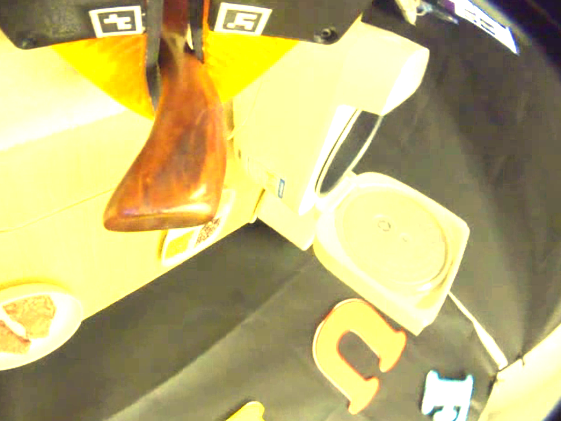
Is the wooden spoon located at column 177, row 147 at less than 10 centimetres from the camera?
yep

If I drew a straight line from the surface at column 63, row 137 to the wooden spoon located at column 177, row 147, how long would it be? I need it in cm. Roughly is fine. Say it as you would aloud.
nineteen centimetres

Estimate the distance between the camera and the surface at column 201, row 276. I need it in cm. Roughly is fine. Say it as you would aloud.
sixty-seven centimetres

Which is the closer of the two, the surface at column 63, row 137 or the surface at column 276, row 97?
the surface at column 63, row 137

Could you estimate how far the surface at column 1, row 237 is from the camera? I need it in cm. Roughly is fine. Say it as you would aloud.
eighteen centimetres

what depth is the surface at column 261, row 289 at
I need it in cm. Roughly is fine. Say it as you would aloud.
seventy-two centimetres

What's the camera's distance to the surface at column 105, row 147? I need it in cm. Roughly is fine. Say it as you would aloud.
twenty-four centimetres

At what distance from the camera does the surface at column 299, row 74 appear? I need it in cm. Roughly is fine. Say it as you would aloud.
twenty-five centimetres

